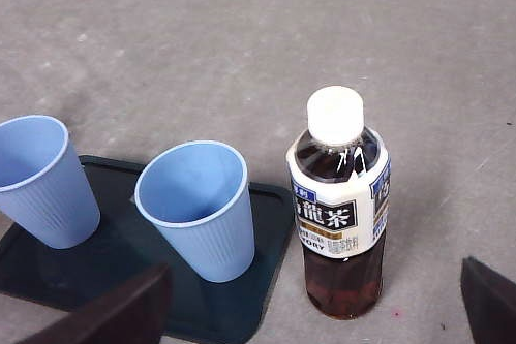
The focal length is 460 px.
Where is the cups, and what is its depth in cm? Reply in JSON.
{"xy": [29, 180], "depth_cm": 35.6}
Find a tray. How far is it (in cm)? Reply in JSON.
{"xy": [272, 227], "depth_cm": 43.6}
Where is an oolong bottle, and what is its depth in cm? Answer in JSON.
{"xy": [338, 216], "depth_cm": 27.3}
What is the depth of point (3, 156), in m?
0.399
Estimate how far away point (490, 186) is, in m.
0.458
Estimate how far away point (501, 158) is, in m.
0.480
